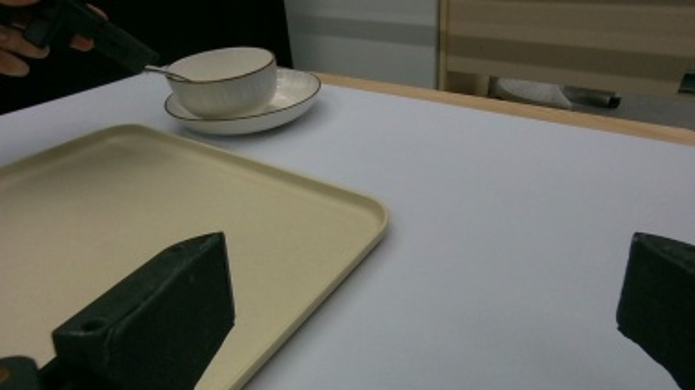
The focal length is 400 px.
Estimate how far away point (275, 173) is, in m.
0.35
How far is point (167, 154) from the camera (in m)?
0.40
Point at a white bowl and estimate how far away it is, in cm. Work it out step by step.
Location: (230, 86)
Edges: (167, 82), (275, 82)
Size in pixels = 275 − 167 = 108 px
True size ≈ 10.4 cm
Depth = focal length × true size ÷ size in pixels = 400 × 10.4 ÷ 108 = 38.5 cm
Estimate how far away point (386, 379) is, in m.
0.19
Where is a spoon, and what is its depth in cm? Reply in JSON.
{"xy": [153, 68], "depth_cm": 39.1}
